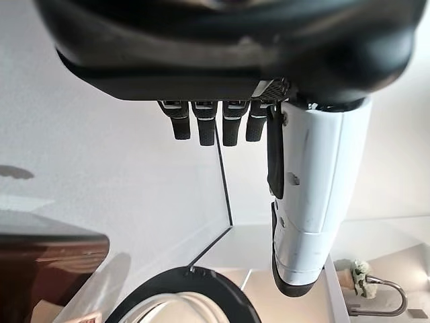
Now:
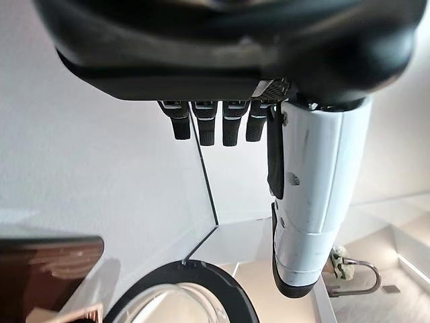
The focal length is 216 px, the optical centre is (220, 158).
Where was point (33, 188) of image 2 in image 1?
[50, 177]
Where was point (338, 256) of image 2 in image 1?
[361, 272]
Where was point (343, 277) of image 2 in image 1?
[364, 295]
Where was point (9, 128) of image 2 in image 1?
[30, 117]
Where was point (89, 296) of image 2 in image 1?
[97, 291]
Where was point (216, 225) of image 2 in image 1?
[230, 226]
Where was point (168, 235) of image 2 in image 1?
[181, 233]
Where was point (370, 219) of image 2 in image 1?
[399, 235]
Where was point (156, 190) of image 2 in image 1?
[171, 187]
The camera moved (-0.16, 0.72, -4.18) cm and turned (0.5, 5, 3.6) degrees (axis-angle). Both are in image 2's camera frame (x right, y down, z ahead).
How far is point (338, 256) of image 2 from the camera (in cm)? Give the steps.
Match in image 1: (361, 272)
Lens distortion: small
Corrected for the turn = (361, 272) rotated by (-0.5, -5, -3.6) degrees = (342, 260)
Parallax in x = 342 - 338 = 4 px, too small to triangulate
Depth: about 125.4 cm
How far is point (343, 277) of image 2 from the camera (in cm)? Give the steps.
Match in image 1: (364, 295)
Lens distortion: small
Corrected for the turn = (364, 295) rotated by (-0.5, -5, -3.6) degrees = (347, 282)
Parallax in y = 282 - 277 = 5 px, too small to triangulate
Depth: about 123.7 cm
